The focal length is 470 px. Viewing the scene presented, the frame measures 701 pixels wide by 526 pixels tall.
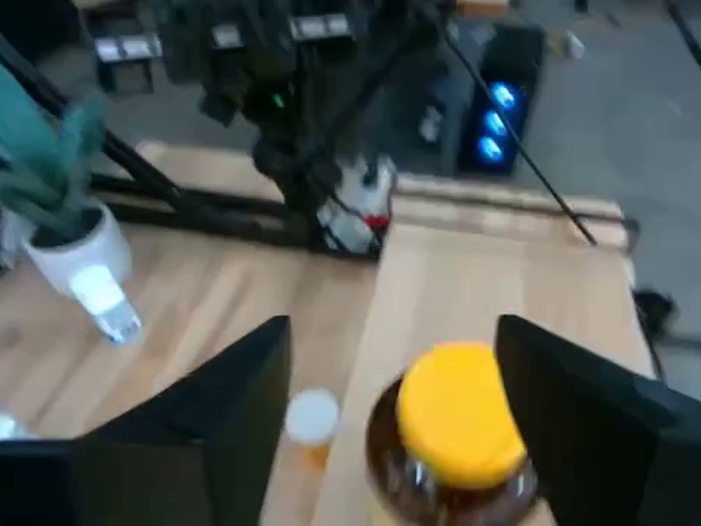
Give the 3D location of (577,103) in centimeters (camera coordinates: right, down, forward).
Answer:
(107.8, -76.0, 222.5)

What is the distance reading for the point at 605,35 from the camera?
2750 mm

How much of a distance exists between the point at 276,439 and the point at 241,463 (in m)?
0.021

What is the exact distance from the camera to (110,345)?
1.760 ft

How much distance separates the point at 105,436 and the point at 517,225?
434 millimetres

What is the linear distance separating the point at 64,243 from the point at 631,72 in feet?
9.112

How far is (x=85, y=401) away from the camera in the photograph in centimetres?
48.9

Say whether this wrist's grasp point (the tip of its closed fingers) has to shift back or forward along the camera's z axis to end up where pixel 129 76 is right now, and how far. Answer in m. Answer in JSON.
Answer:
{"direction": "forward", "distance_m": 0.213}

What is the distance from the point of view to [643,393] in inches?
2.68

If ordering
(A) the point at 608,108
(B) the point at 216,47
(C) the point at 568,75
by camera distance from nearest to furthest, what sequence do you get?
(B) the point at 216,47 → (A) the point at 608,108 → (C) the point at 568,75

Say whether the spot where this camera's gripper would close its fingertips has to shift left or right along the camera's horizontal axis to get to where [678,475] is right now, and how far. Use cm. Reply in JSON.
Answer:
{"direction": "right", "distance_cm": 2.6}

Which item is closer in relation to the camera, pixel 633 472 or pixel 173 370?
pixel 633 472

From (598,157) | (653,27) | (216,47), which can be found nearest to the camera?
(216,47)

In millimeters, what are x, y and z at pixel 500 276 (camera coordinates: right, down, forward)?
(125, 11, 395)

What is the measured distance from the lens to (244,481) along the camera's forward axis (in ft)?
0.246

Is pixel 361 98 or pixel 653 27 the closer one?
pixel 361 98

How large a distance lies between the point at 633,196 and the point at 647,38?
1591 mm

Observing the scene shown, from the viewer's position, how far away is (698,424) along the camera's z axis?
0.196 feet

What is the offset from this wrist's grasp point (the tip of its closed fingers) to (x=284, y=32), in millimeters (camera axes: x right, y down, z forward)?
(-59, -178, 221)

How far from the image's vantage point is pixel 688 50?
101.36 inches

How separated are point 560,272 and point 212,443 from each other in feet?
1.271

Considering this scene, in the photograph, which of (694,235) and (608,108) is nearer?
(694,235)

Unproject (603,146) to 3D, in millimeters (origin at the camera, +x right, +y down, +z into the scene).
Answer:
(1066, -489, 1970)

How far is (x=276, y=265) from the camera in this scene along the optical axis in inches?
24.31

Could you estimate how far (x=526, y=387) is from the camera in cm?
9.1

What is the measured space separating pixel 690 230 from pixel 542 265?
5.201ft

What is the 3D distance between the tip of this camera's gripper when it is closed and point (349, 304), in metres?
0.461
